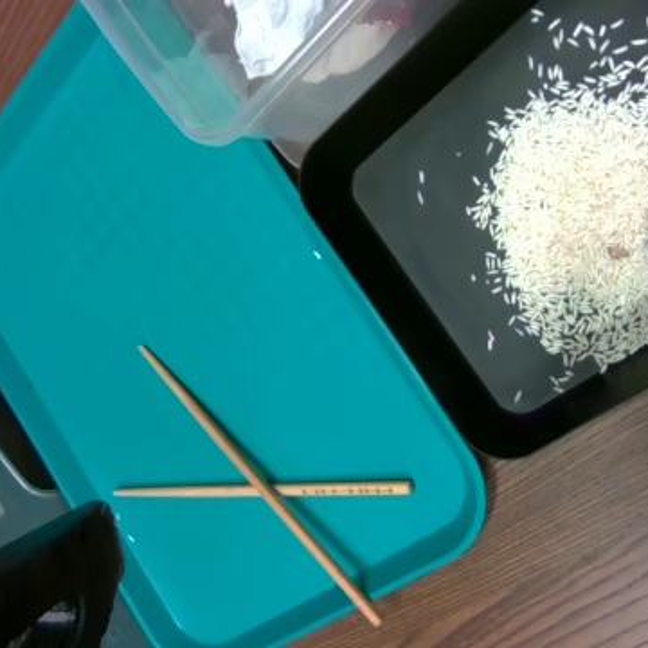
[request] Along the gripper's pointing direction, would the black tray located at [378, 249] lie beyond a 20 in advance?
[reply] Nope
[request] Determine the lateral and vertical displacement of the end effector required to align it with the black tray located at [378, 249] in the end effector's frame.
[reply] Left: 0.4 in; down: 1.1 in
